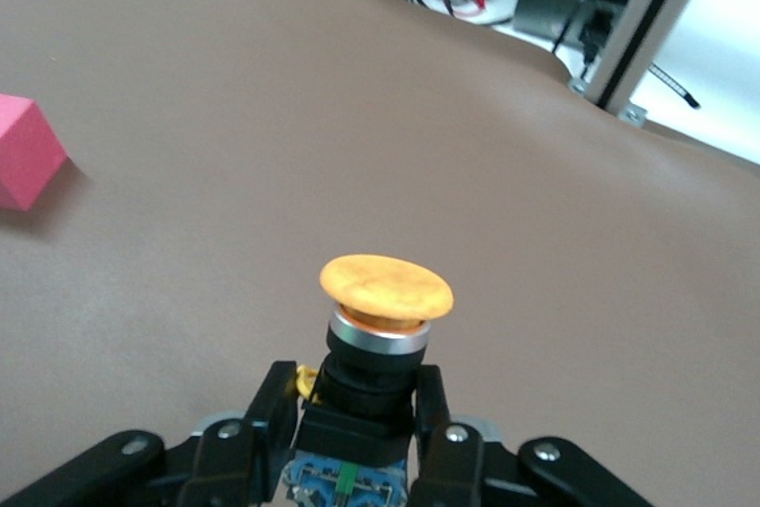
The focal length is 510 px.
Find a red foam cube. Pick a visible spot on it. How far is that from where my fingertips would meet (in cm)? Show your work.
Where the fingertips would meet: at (355, 413), depth ≈ 16.4 cm
Red foam cube: at (12, 154), depth ≈ 34.9 cm
Forward = object depth − fingertip depth = 34.9 − 16.4 = 18.5 cm
Right of the fingertips ≈ -24.8 cm
Down from the fingertips ≈ -10.8 cm
Total distance = √(forward² + right² + down²) = √(18.5² + (-24.8)² + (-10.8)²) = 32.8 cm
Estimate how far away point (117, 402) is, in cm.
30.2
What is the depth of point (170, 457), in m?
0.114
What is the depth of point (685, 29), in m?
0.622
